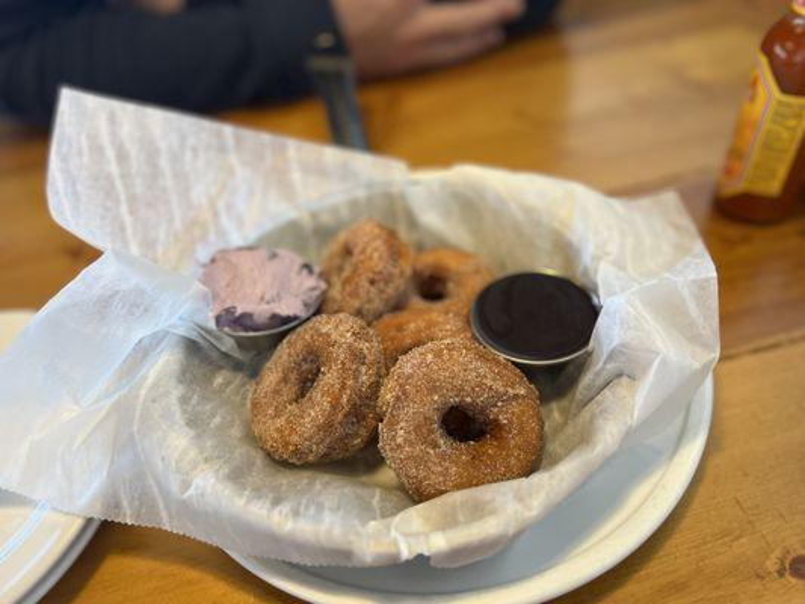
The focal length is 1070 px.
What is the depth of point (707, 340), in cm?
47.0
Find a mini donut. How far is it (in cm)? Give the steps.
Pixel: (458, 419)
Edges: (385, 414), (541, 426)
Apparent span = √((541 - 385)² + (426 - 414)²) = 156 px
True span ≈ 6.8 cm
Distance = focal length · true span / apparent span = 1070 · 6.8 / 156 = 46.6 cm
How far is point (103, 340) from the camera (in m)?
0.489
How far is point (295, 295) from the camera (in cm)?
53.4
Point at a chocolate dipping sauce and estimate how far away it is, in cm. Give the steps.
Pixel: (535, 317)
Edges: (473, 313), (594, 322)
Apparent span = √((594 - 473)² + (322 - 313)²) = 121 px
True span ≈ 5.9 cm
Distance = focal length · true span / apparent span = 1070 · 5.9 / 121 = 52.2 cm
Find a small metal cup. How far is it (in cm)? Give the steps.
Pixel: (542, 369)
Edges: (471, 308), (577, 376)
Apparent span = √((577 - 471)² + (376 - 308)²) = 126 px
True span ≈ 6.0 cm
Distance = focal length · true span / apparent span = 1070 · 6.0 / 126 = 51.0 cm
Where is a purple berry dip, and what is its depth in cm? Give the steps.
Pixel: (260, 289)
Edges: (201, 281), (325, 289)
Apparent span = √((325 - 201)² + (289 - 281)²) = 124 px
True span ≈ 6.2 cm
Distance = focal length · true span / apparent span = 1070 · 6.2 / 124 = 53.5 cm
